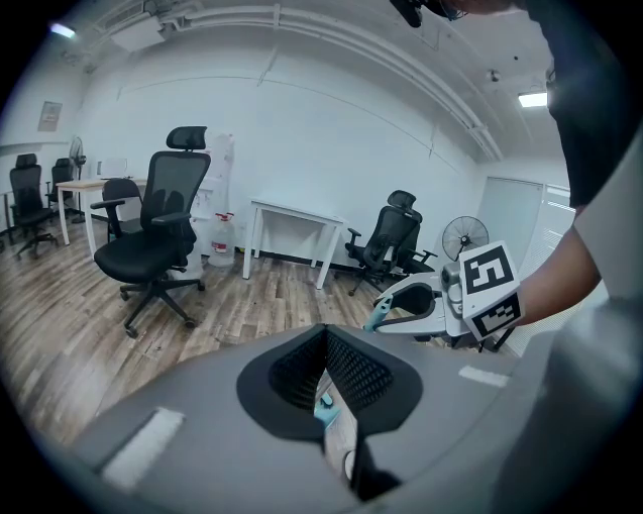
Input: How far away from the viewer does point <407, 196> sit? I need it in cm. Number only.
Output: 124.4
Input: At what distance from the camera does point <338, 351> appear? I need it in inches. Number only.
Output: 3.6
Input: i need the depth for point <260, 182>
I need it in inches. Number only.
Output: 57.5
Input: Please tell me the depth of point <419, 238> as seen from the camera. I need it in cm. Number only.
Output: 205.9
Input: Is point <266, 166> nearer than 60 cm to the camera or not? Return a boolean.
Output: False
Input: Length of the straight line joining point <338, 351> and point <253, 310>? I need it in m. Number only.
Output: 1.122
